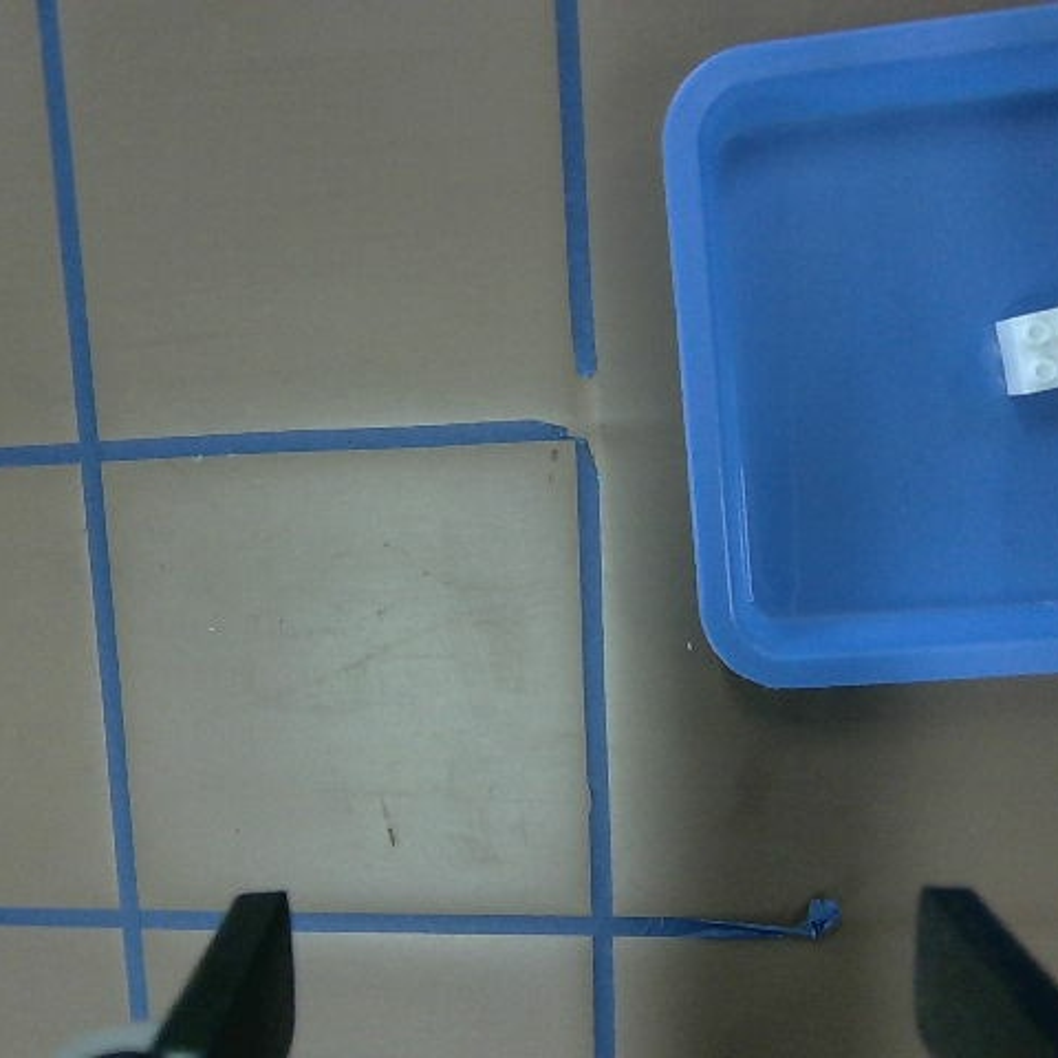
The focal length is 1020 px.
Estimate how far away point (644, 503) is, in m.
0.469
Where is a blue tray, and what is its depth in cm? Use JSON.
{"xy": [893, 188], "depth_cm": 43.9}
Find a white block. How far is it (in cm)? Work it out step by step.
Location: (1045, 347)
Endpoints: (1042, 312), (1057, 387)
Size in pixels = √((1057 - 1042)² + (387 - 312)²) = 76 px
Real size ≈ 3.2 cm
Distance from the camera = focal length · real size / size in pixels = 1020 · 3.2 / 76 = 42.9 cm
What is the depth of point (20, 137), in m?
0.479
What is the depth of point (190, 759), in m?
0.509
